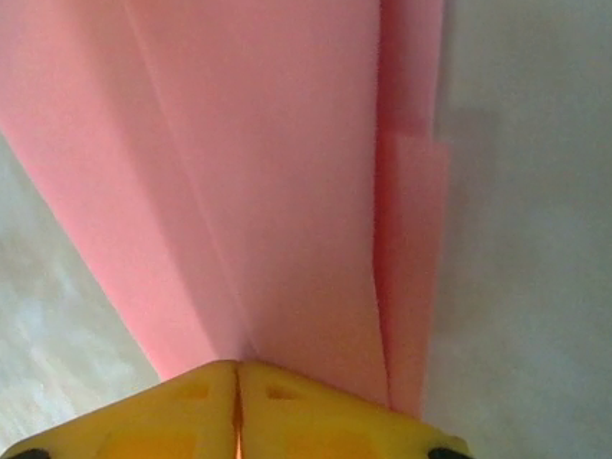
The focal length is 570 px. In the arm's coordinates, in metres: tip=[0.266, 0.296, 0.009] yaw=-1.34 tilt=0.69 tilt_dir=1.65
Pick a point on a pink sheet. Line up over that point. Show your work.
Pink sheet: pixel (170, 48)
Where the gripper would land: (248, 388)
Gap right in the picture ≈ -0.010 m
Gap up in the picture ≈ 0.056 m
Picture right, in the arm's axes = (cos(yaw), sin(yaw)) = (cos(-1.34), sin(-1.34)) = (0.229, -0.973)
Picture up, in the arm's axes = (-sin(yaw), cos(yaw)) = (0.973, 0.229)
Move = gap right * picture right + gap up * picture up = -0.010 * (0.229, -0.973) + 0.056 * (0.973, 0.229) = (0.052, 0.023) m
Goal = tip + move = (0.266, 0.296) + (0.052, 0.023) = (0.318, 0.319) m
Distance to move = sqrt(0.052^2 + 0.023^2) = 0.057 m
Already lined up (within 0.02 m)? 0.057 >= 0.02, so no
